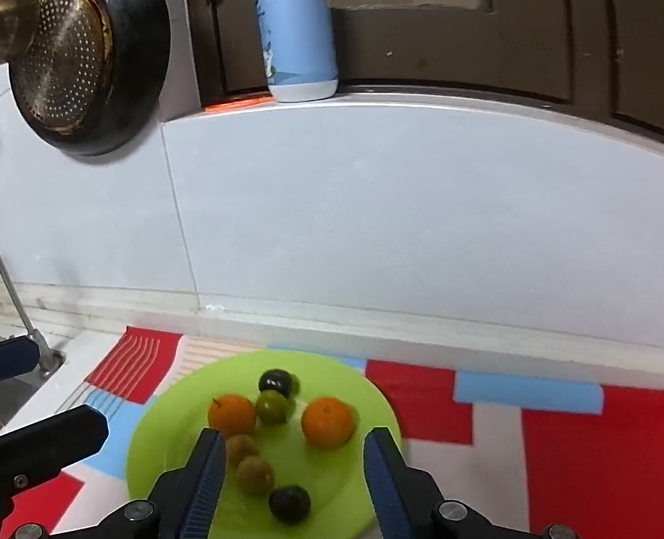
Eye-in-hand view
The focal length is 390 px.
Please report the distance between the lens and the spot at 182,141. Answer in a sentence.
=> The depth of the spot at 182,141 is 12.5 inches.
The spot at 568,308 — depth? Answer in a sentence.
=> The camera's distance to the spot at 568,308 comes out to 11.9 inches.
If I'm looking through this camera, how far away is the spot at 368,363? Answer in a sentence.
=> From where the picture was taken, the spot at 368,363 is about 13.8 inches away.
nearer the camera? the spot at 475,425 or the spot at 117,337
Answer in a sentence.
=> When the spot at 475,425 and the spot at 117,337 are compared by distance to the camera, the closer is the spot at 475,425.
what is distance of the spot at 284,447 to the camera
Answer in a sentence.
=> The distance between the lens and the spot at 284,447 is 11.0 inches.
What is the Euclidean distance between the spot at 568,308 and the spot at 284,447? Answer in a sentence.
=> The segment joining the spot at 568,308 and the spot at 284,447 has a length of 10.9 inches.
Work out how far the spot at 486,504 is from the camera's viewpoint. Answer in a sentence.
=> The distance between the lens and the spot at 486,504 is 8.9 inches.
